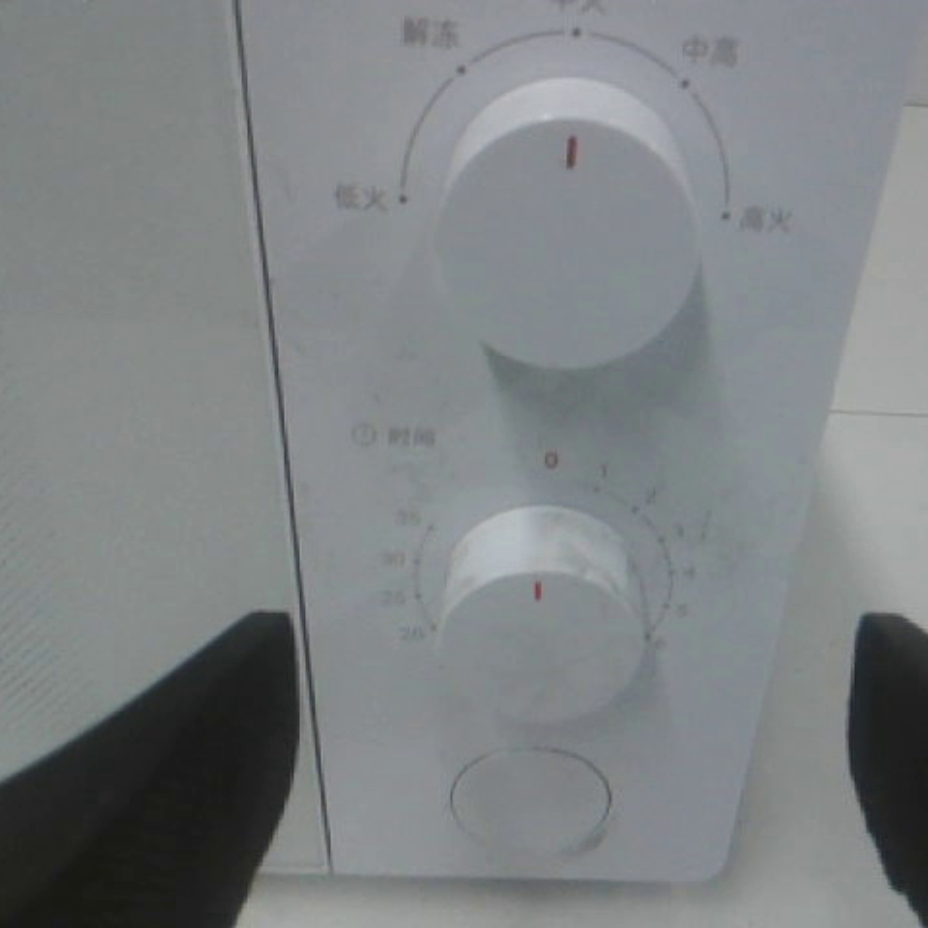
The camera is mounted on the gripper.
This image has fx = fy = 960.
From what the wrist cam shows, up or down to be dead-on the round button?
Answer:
down
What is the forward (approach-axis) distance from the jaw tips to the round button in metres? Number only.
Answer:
0.071
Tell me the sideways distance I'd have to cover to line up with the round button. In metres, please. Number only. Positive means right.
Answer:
-0.010
